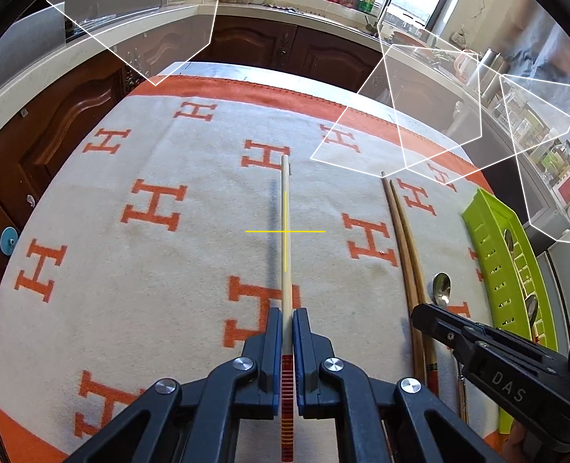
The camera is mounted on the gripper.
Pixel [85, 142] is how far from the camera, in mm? 192 mm
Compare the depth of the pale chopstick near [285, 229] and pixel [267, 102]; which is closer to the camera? the pale chopstick near [285, 229]
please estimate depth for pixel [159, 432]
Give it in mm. 41 mm
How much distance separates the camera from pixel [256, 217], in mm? 184 mm
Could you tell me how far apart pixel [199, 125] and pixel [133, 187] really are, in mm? 107 mm
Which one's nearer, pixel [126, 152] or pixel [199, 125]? pixel [126, 152]
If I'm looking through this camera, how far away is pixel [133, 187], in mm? 174 mm
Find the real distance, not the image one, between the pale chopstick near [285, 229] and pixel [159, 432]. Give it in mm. 131 mm
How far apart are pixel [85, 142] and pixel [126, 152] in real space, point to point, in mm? 68 mm
